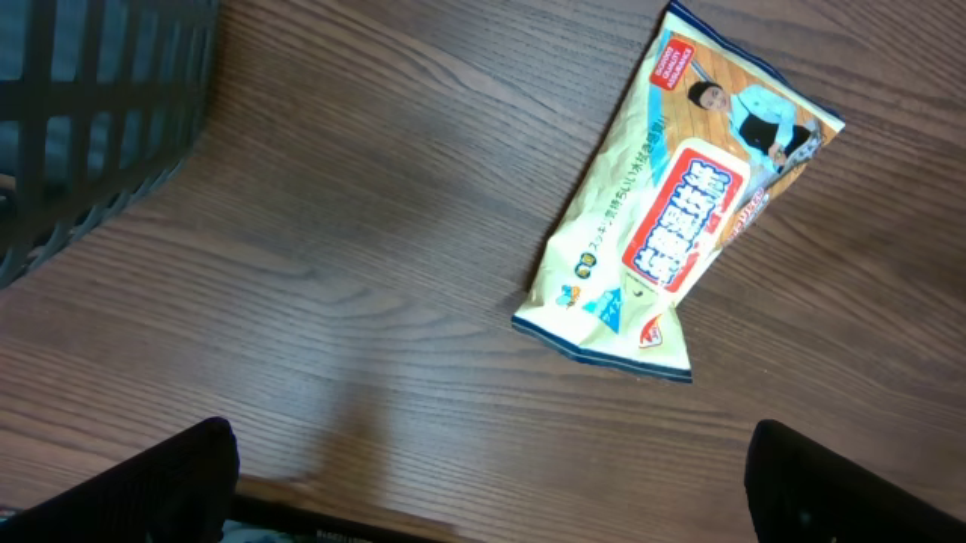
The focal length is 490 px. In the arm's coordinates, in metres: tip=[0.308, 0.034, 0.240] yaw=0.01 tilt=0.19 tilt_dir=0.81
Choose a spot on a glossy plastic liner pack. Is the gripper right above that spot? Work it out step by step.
Glossy plastic liner pack: pixel (716, 136)
Spot straight below the gripper: (435, 206)
Offset right in the image: about 0.173 m
Offset up in the image: about 0.048 m
Image right, in the arm's axes = (cos(yaw), sin(yaw)) = (cos(0.01), sin(0.01)) = (1.000, 0.010)
Image up, in the arm's axes = (-sin(yaw), cos(yaw)) = (-0.010, 1.000)
Move = offset right * image right + offset up * image up = 0.173 * (1.000, 0.010) + 0.048 * (-0.010, 1.000) = (0.173, 0.050) m
Target = tip + move = (0.308, 0.034) + (0.173, 0.050) = (0.481, 0.084) m
Length of the move = sqrt(0.173^2 + 0.050^2) = 0.180 m
Lined up (within 0.02 m)? 0.180 >= 0.02, so no
